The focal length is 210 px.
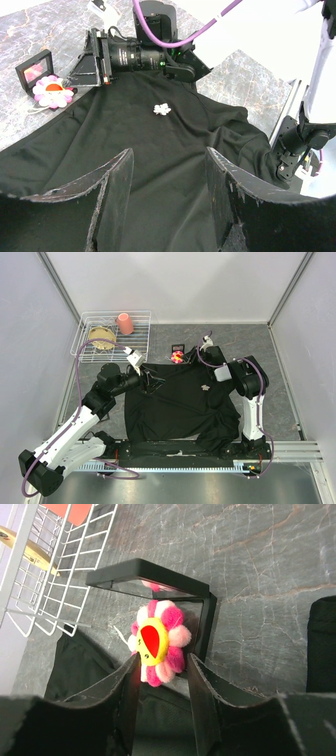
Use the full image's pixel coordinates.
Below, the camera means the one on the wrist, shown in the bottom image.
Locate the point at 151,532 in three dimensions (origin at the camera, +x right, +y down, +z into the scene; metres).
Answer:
(-0.019, -0.121, 0.253)

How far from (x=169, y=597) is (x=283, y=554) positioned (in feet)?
0.289

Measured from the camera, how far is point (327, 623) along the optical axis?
0.105 m

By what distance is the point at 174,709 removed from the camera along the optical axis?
16.1 centimetres

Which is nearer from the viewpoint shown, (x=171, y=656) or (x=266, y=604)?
(x=266, y=604)

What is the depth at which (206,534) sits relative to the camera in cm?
18.7

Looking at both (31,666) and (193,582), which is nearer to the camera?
(193,582)

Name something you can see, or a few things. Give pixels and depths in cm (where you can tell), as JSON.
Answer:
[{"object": "box", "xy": [152, 588]}, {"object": "brooch", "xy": [157, 642], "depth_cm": 15.9}]

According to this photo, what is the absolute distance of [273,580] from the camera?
13.5 centimetres

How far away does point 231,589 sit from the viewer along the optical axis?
0.508 ft

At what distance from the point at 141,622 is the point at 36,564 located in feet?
1.524

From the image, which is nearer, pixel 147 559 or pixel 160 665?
pixel 160 665

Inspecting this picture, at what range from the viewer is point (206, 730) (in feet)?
0.259

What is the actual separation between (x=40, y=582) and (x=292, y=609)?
55.1cm

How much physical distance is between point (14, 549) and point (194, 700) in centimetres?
24.1

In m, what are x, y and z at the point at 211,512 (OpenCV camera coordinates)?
(0.041, -0.110, 0.189)

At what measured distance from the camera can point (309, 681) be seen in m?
0.107

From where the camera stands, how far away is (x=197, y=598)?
160mm
